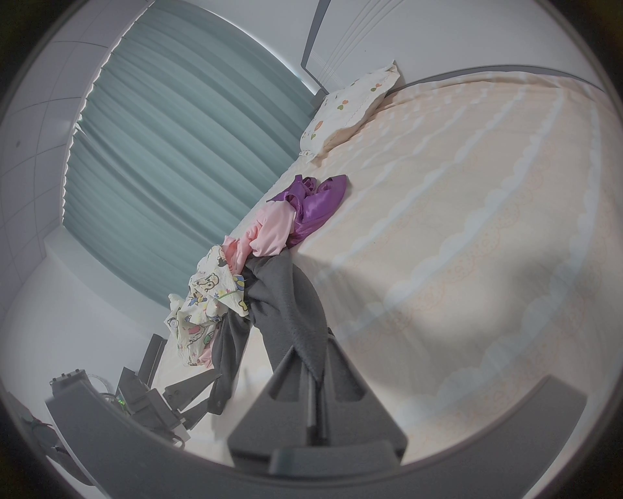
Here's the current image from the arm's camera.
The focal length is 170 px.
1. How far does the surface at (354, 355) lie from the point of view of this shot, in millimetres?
roughly 114mm
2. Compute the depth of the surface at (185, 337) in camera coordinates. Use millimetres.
roughly 237mm
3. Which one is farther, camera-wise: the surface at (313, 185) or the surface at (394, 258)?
the surface at (313, 185)
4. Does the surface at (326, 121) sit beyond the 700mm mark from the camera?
no
